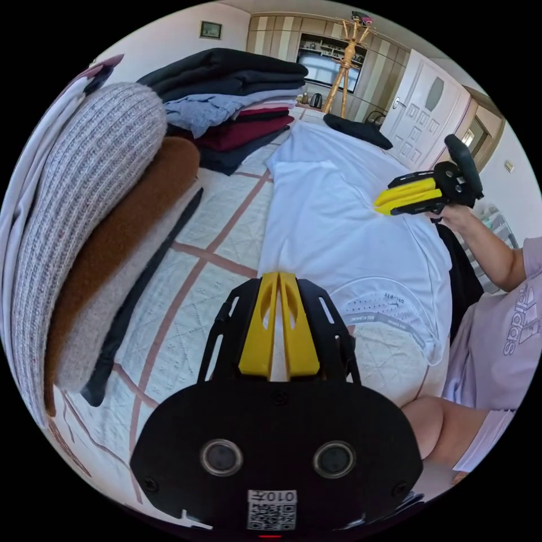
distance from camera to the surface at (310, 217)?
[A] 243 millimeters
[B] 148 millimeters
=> A
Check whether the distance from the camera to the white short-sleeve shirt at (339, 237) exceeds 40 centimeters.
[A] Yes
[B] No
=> B
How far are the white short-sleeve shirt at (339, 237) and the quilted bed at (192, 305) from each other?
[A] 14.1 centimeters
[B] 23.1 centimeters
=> B
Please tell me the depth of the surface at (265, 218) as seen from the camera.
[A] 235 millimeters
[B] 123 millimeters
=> A
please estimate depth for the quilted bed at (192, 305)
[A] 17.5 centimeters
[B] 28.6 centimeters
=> A
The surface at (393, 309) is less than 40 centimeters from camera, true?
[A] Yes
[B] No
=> A
